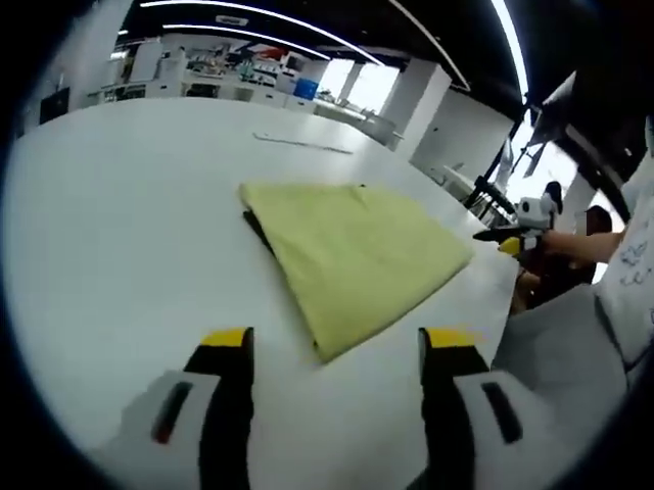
Estimate how far from the lens the spot at <499, 130> is. Measure in centimeters. -> 324.9
The spot at <289, 283> vs the folded pale-yellow cloth garment at <353, 250>, which is nearer the lens? -> spot at <289, 283>
Looking at this photo, what's the depth of the spot at <270, 216>, in centimeters? -> 22.6
How far from the camera would you say the spot at <332, 176> is, in centimeters? -> 40.0
